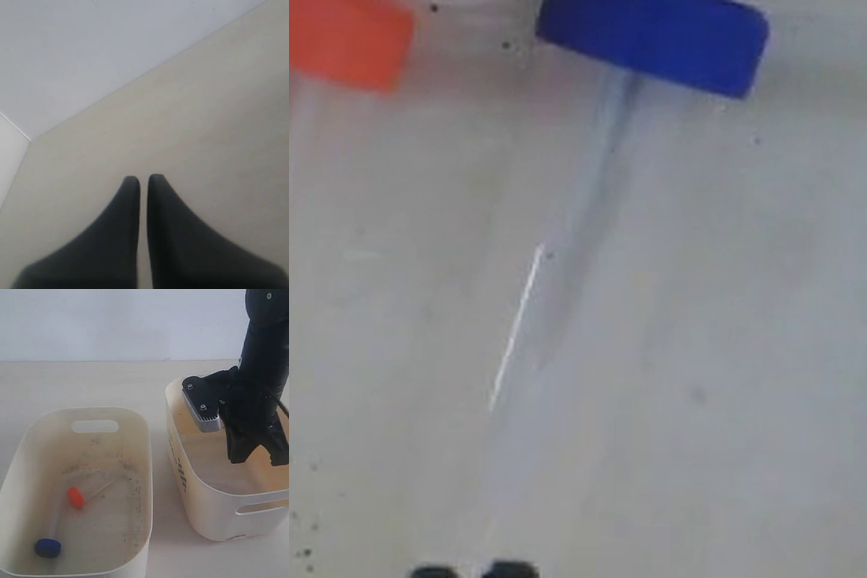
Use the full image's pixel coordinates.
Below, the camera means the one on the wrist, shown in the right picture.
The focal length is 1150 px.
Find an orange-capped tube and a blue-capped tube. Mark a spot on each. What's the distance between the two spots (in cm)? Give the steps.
Orange-capped tube: at (302, 8), depth ≈ 16.8 cm
Blue-capped tube: at (652, 24), depth ≈ 16.4 cm
Difference across the image ≈ 5.1 cm
Depth difference = 16.8 - 16.4 = 0.4 cm
Total distance = sqrt(difference across the image^2 + depth difference^2) = sqrt(5.1^2 + 0.4^2) = 5.1 cm
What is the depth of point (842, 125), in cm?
19.1
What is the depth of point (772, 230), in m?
0.197
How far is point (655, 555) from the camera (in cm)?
21.3
